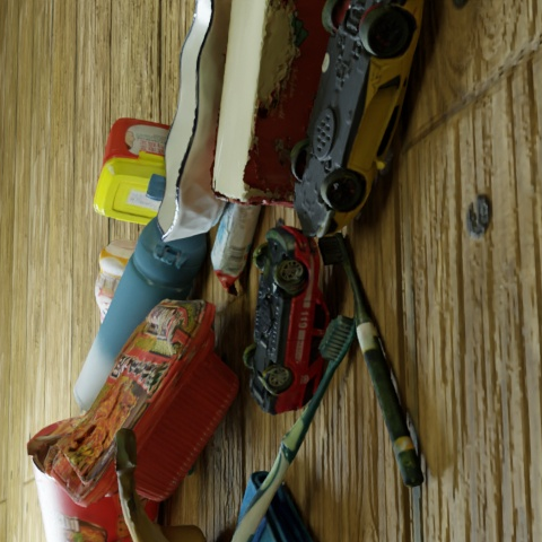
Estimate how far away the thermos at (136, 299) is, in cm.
97.0
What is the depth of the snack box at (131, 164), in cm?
95.8
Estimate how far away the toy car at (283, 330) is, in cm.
65.9
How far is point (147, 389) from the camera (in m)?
0.80
